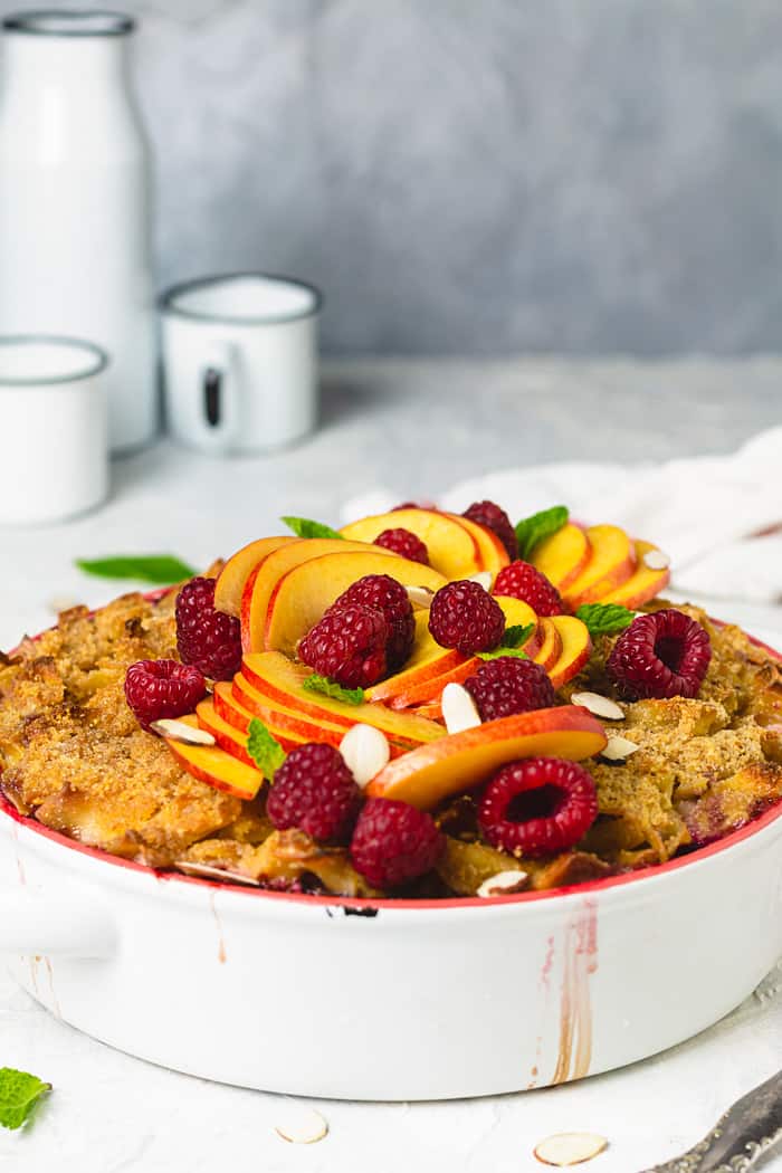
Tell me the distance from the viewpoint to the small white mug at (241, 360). 947 mm
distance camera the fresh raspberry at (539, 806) 514 mm
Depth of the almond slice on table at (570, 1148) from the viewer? 504 mm
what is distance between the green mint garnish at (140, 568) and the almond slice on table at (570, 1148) 363 mm
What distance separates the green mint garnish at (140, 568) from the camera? 825 mm
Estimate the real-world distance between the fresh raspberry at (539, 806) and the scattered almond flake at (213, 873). 69 mm
